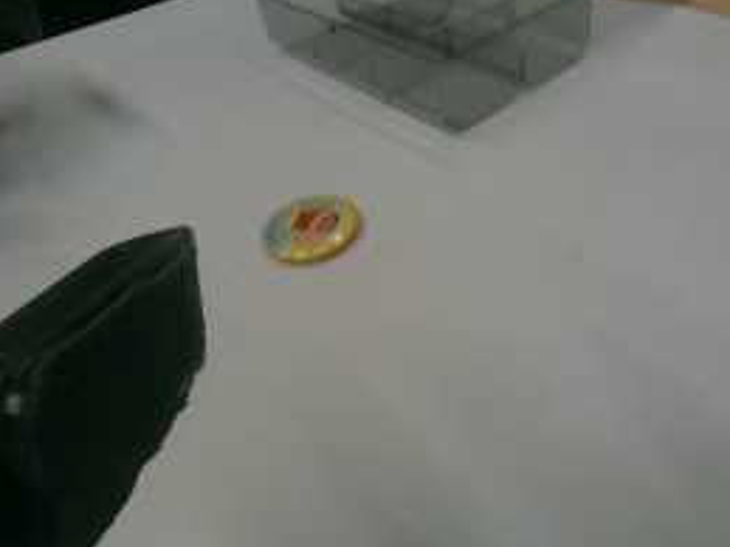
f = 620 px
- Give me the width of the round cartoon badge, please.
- roughly 43 mm
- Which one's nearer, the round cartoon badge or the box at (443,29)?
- the round cartoon badge
